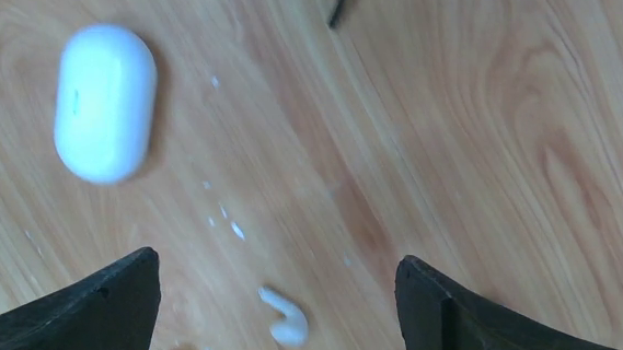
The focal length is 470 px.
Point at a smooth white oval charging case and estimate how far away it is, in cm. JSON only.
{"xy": [107, 74], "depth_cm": 19.1}
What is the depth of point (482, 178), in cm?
21.9
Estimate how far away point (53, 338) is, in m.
0.09
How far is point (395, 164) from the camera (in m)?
0.22
